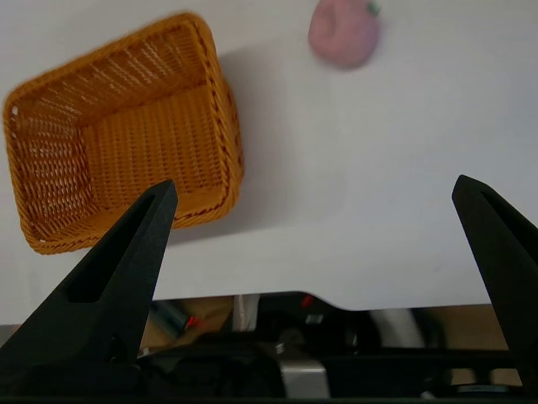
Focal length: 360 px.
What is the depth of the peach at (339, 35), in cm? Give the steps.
True span ≈ 7.3 cm
Edge pixels: (307, 35), (379, 35)
Span in the image = 379 - 307 = 72 px
Distance = focal length * true span / span in the image = 360 * 7.3 / 72 = 36.5 cm
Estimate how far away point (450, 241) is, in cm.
35.2
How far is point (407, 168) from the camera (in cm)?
36.6
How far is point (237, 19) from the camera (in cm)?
43.1
